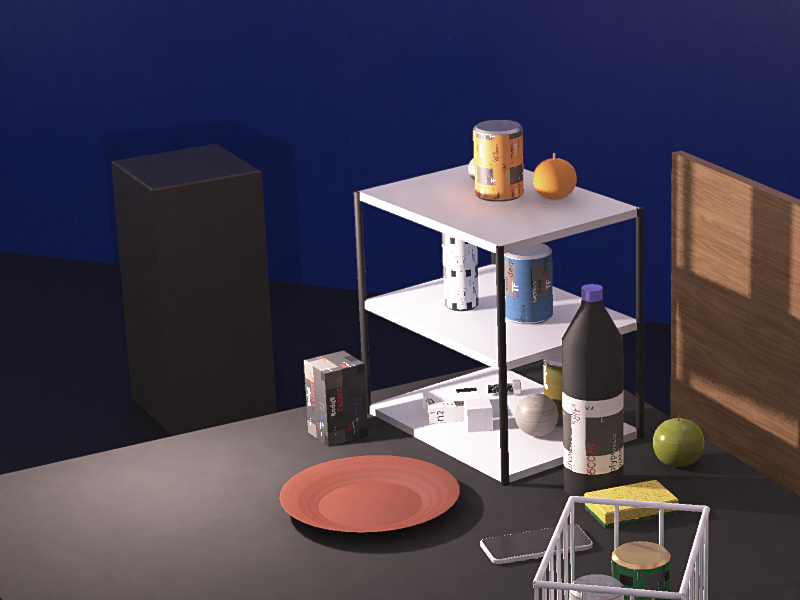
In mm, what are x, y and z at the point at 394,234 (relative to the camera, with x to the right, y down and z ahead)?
(-15, -181, 5965)

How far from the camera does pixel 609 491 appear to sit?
3.108 meters

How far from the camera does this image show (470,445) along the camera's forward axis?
330.9 centimetres

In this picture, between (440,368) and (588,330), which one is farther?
(440,368)

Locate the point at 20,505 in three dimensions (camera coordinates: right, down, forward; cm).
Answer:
(-56.1, 30.4, 319.8)

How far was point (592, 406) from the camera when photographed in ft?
10.144

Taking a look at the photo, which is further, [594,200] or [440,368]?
[440,368]

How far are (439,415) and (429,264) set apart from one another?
8.463ft

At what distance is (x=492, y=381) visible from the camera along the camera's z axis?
3.549 metres

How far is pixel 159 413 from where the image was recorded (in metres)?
5.196

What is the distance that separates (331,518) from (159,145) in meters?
3.209

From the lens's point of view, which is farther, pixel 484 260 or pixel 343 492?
pixel 484 260

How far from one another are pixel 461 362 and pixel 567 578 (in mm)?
2745

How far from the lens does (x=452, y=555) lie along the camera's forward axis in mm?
2991

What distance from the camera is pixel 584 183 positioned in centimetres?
569.0

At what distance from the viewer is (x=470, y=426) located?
10.997 ft

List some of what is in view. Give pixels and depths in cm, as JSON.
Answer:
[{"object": "box", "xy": [447, 404], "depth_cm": 339.4}]

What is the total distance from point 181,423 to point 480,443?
1941 mm
